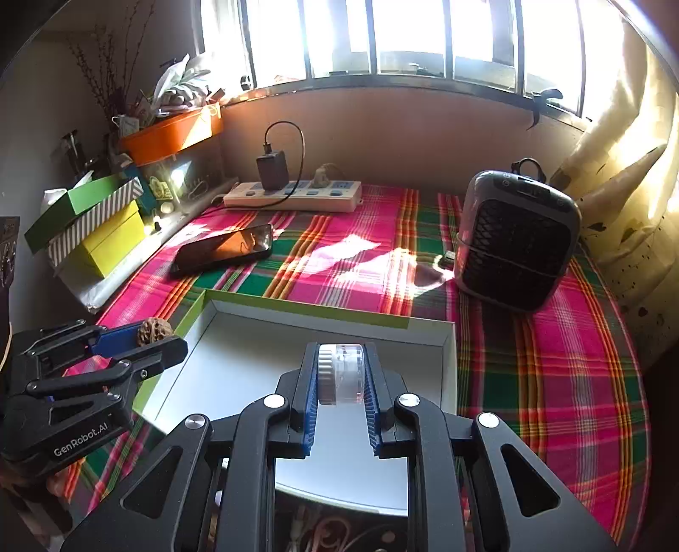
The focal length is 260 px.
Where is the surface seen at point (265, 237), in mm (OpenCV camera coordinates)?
(-99, -66, 348)

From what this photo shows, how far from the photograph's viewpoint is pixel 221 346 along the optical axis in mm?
233

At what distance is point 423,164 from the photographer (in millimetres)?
447

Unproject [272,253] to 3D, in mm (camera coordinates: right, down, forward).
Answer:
(-86, -42, 336)

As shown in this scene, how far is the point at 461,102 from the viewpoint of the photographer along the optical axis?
0.338m

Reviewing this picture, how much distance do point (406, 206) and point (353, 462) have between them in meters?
0.372

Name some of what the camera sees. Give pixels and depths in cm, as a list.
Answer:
- white ribbed cap [341, 371]: 9.6 cm
- small dark heater [520, 238]: 18.2 cm

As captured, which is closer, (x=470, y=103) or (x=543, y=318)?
(x=543, y=318)

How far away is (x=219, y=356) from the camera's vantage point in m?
0.226

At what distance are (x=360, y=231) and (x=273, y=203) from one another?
0.167 metres

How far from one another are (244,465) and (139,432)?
225mm

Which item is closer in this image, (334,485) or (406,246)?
(334,485)

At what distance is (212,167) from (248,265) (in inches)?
15.42

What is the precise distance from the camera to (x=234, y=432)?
0.065 meters

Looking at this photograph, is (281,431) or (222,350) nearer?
(281,431)

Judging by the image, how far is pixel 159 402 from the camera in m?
0.181

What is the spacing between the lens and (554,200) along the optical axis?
0.152 m

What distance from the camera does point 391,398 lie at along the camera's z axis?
78mm
